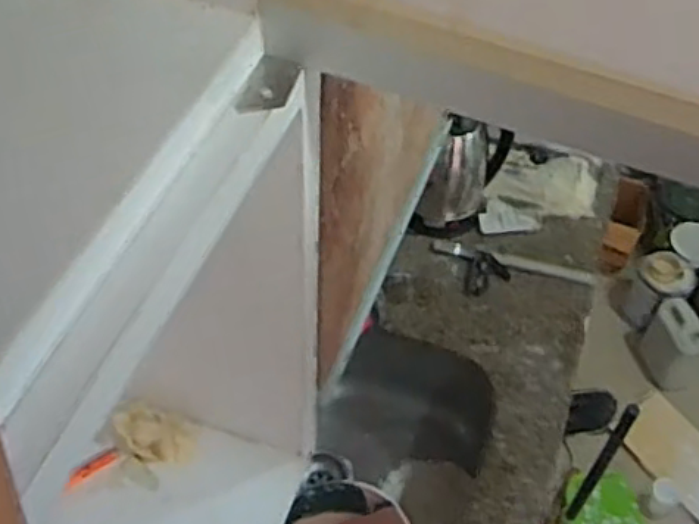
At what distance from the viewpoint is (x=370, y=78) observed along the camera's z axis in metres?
0.357

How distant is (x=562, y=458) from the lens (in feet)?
7.605

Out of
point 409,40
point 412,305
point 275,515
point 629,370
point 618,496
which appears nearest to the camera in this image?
point 409,40

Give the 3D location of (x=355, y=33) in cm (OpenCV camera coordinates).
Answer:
(0.3, -9.0, 34.1)

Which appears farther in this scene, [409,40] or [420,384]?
[420,384]

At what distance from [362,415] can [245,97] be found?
4.199ft

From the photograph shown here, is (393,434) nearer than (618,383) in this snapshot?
Yes

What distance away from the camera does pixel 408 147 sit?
2.145ft

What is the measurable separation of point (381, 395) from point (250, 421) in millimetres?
1001

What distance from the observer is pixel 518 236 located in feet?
5.443

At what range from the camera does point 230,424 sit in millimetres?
623

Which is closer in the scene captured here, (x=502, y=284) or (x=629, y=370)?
(x=502, y=284)

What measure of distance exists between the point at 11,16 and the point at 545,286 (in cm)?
134.1

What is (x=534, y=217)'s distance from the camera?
1.688m

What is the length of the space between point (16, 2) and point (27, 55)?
0.034 metres

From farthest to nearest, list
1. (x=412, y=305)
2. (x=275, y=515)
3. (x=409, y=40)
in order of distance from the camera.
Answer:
1. (x=412, y=305)
2. (x=275, y=515)
3. (x=409, y=40)

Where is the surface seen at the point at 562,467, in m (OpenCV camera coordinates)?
(0.578, 0.556, 2.277)

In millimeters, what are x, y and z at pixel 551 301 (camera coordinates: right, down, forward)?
(371, 72, 1555)

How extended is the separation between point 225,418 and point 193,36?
0.345 metres

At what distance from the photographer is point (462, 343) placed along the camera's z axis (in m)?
1.436

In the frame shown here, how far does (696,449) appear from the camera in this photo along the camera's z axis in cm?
226.8

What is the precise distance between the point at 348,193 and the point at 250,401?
0.171 meters

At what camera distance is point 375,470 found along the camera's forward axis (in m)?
1.572
